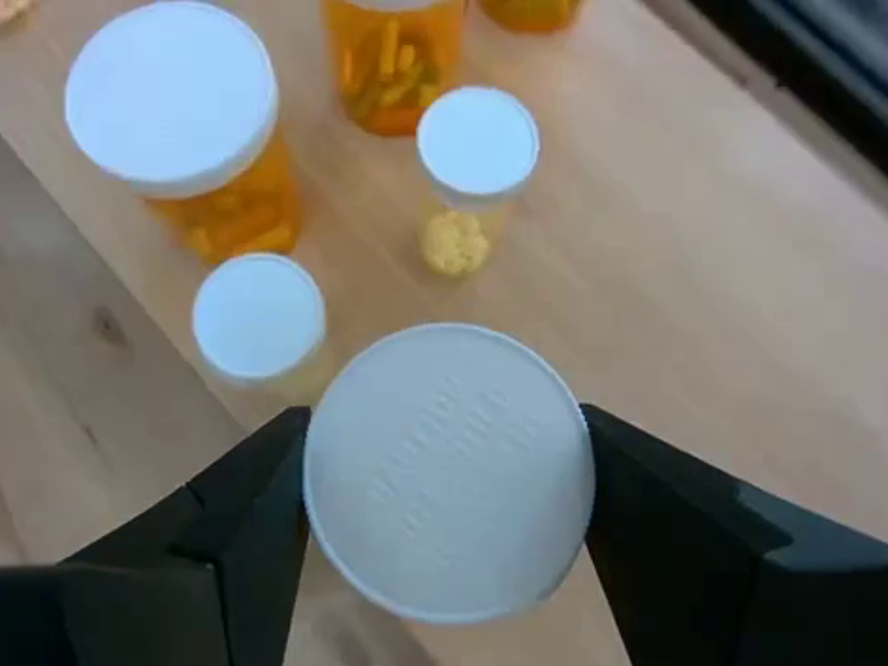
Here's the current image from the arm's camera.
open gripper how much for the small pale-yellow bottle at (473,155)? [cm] It's about 2.0 cm across.
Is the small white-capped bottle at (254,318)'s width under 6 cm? Yes
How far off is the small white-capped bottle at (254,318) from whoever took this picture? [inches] That's 4.8 in.
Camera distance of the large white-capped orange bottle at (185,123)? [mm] Looks like 126 mm.
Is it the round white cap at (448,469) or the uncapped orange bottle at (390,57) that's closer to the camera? The round white cap, it seems.
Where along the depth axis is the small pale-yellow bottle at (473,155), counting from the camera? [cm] 13.0 cm.
